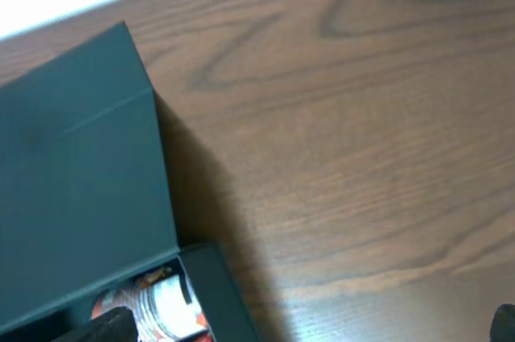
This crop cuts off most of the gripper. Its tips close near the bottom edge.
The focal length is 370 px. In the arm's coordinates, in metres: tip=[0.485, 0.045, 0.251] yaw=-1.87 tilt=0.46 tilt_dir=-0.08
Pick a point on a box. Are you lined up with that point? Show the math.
Box: pixel (64, 192)
Where the gripper would land: (338, 243)
Offset right in the image ≈ -0.259 m
Offset up in the image ≈ 0.046 m
Image right, in the arm's axes = (cos(yaw), sin(yaw)) = (cos(-1.87), sin(-1.87)) = (-0.295, -0.956)
Image up, in the arm's axes = (-sin(yaw), cos(yaw)) = (0.956, -0.295)
Move = offset right * image right + offset up * image up = -0.259 * (-0.295, -0.956) + 0.046 * (0.956, -0.295) = (0.120, 0.234) m
Target = tip + move = (0.485, 0.045) + (0.120, 0.234) = (0.605, 0.279) m
Distance to move = sqrt(0.120^2 + 0.234^2) = 0.263 m
Lined up (within 0.02 m)? 0.263 >= 0.02, so no
